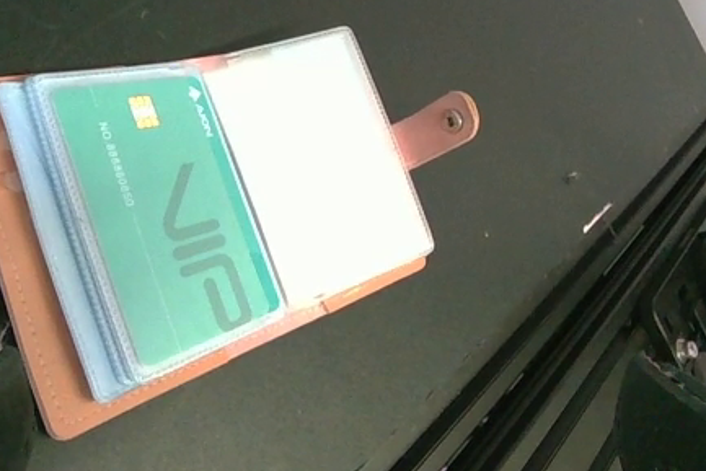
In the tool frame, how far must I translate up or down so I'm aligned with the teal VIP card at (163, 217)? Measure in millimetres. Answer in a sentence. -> The gripper's vertical error to the teal VIP card at (163, 217), expressed in its own frame, is 26 mm down.
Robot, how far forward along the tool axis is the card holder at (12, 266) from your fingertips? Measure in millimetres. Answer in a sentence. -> Ignoring sideways offset, the card holder at (12, 266) is ahead of the fingertips along the gripper's pointing direction by 71 mm.
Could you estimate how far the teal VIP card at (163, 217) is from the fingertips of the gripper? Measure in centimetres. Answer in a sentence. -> Measured from the fingertips, the teal VIP card at (163, 217) is 11.4 cm away.
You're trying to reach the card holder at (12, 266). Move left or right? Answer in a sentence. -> With the gripper as reference, the card holder at (12, 266) sits to the left.
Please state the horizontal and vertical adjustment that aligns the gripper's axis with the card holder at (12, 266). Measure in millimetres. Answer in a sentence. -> To line the gripper up with the card holder at (12, 266) in its own frame, it should move 85 mm left and 26 mm down.
